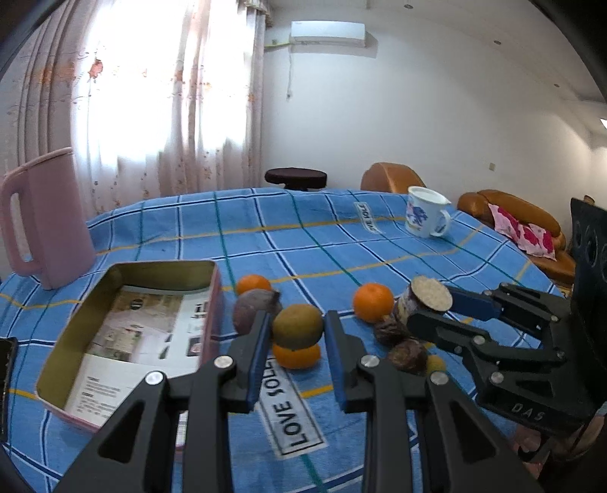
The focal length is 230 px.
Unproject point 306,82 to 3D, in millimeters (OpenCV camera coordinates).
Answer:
(110, -1953, 2005)

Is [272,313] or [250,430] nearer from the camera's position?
[250,430]

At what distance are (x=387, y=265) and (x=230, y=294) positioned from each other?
0.24m

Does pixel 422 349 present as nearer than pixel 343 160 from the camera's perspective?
Yes

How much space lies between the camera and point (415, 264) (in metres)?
0.35

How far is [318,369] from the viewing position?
18.7 cm

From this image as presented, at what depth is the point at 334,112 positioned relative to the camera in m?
2.13

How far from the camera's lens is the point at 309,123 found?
2.24 m

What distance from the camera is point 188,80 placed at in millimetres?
1019

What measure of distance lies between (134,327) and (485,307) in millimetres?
322

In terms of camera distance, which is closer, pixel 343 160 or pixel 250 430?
pixel 250 430

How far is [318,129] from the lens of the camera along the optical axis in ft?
7.39

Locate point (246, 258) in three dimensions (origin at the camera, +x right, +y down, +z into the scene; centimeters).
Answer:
(-7.5, -0.2, 34.4)

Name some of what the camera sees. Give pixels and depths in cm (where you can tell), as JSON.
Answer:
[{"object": "dark stool", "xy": [296, 177], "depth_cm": 204.1}, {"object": "open pink tin box", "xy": [125, 333], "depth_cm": 19.0}, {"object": "greenish-brown round fruit", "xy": [298, 327], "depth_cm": 11.4}, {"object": "pink jug", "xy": [42, 216]}, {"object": "purple round fruit", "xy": [253, 311]}]

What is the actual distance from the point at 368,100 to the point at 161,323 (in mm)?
2671

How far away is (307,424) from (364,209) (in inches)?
17.76

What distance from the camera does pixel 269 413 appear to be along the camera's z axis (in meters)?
0.15

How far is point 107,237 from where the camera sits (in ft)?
1.15
